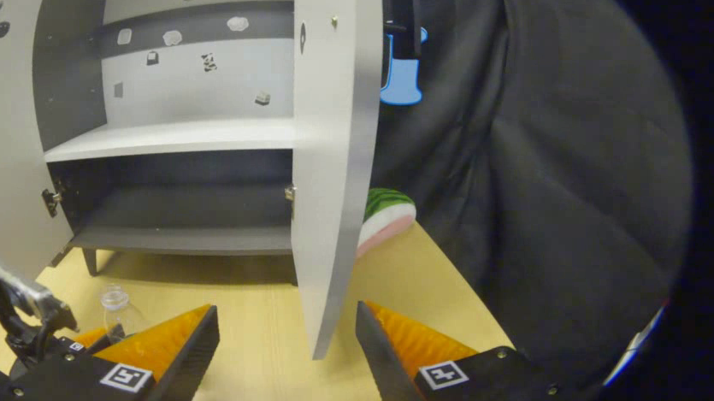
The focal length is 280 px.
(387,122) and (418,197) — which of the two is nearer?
(387,122)

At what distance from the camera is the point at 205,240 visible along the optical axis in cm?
45.6

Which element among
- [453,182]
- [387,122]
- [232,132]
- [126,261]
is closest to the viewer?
[232,132]

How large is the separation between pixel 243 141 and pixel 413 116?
0.597 meters

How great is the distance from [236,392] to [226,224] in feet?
1.213

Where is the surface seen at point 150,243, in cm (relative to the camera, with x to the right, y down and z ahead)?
(-38.7, 9.9, 40.9)

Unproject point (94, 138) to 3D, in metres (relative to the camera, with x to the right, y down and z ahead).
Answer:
(-0.476, -0.137, 0.319)

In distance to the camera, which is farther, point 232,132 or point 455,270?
point 455,270

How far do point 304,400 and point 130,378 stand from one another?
0.351 m

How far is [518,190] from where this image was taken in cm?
80.5

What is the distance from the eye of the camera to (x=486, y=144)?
880mm

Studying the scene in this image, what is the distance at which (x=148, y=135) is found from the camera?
13.67 inches

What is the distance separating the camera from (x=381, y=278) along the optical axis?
0.548 metres

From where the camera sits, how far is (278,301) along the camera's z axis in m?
0.469

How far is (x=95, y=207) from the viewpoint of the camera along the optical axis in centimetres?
41.8

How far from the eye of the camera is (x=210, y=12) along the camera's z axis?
40.8 cm

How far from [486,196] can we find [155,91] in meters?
1.090

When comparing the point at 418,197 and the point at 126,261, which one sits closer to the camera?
the point at 126,261

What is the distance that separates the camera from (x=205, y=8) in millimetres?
398

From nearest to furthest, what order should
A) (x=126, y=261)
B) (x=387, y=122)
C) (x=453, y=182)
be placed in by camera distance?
(x=126, y=261), (x=387, y=122), (x=453, y=182)

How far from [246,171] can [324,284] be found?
20.45 inches

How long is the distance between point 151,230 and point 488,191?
1037 mm

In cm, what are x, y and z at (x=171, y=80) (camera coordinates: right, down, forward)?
(-39.7, -31.5, 45.4)
